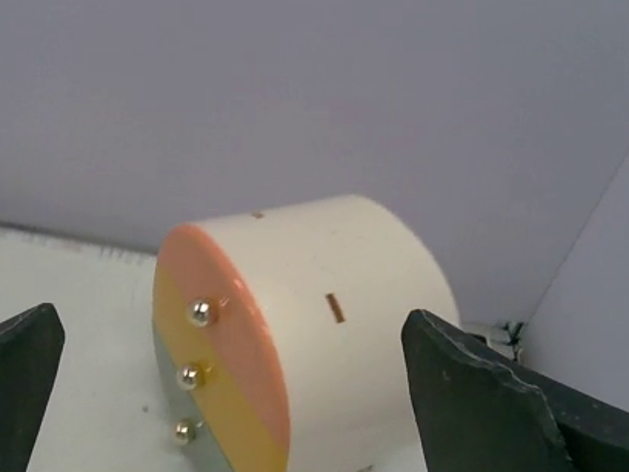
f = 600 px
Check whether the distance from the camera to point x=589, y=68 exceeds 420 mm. Yep.
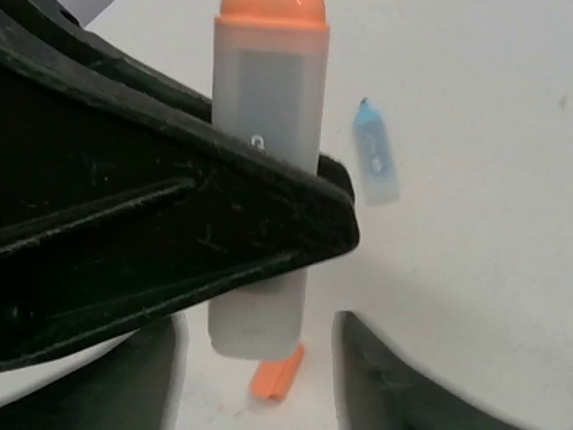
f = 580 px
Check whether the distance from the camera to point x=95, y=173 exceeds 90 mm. Yep.
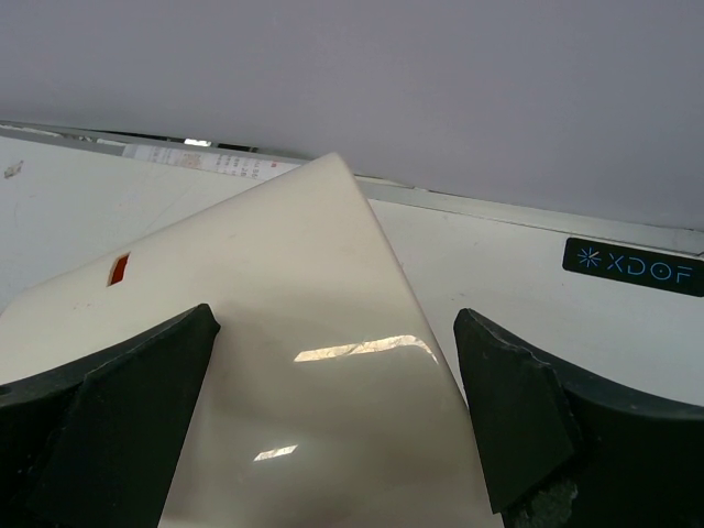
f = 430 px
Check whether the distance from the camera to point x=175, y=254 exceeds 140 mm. Yep.
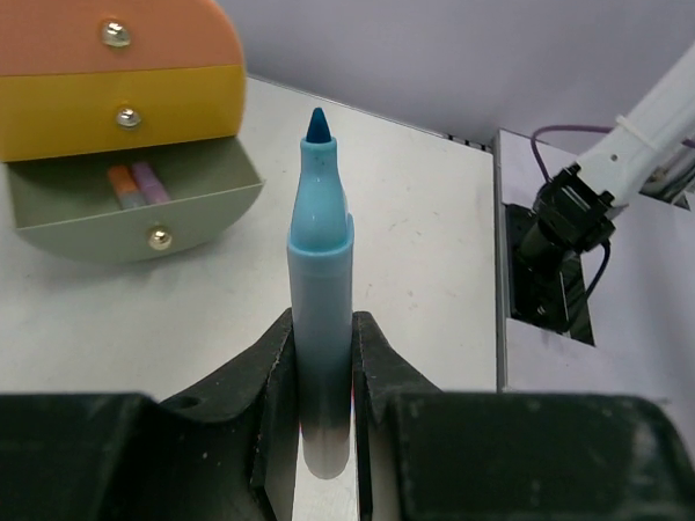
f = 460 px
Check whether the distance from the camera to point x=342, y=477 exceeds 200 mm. Yep.
